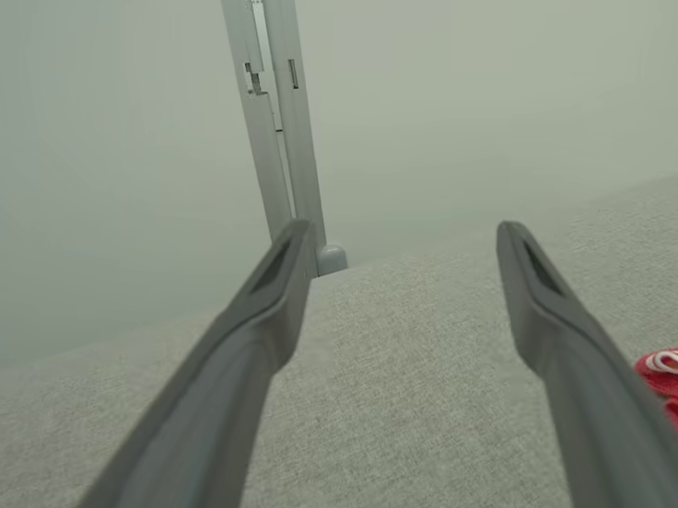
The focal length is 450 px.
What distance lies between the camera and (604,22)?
2.075 feet

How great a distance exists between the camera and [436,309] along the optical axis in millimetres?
284

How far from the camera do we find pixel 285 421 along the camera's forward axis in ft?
0.735

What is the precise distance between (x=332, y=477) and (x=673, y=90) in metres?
0.916

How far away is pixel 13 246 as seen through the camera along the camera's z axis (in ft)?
1.758

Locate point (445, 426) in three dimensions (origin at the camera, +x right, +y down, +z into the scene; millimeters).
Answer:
(48, 78, 205)

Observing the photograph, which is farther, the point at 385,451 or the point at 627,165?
the point at 627,165

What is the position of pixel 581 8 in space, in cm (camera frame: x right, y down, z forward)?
(37.0, -37.6, 61.1)

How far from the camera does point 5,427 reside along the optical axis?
252mm

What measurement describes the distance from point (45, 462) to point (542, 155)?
28.48 inches

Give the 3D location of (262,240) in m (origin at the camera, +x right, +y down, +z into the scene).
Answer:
(-0.103, -0.020, 0.622)

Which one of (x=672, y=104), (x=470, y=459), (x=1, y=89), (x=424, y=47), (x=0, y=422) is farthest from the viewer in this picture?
(x=672, y=104)

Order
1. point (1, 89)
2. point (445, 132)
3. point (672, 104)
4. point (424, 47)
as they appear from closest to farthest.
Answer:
point (1, 89), point (424, 47), point (445, 132), point (672, 104)

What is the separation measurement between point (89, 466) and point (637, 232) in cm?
39.2

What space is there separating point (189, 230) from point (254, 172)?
11.0 cm

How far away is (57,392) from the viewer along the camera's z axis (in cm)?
27.3

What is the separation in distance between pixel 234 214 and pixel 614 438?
0.567 meters

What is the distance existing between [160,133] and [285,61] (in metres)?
0.168

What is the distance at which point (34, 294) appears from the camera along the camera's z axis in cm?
56.6

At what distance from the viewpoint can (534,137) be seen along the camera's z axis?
0.686 metres

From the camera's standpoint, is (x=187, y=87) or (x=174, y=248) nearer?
(x=187, y=87)

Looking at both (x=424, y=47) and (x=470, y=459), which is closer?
(x=470, y=459)

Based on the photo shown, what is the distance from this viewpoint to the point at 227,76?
52.1 cm
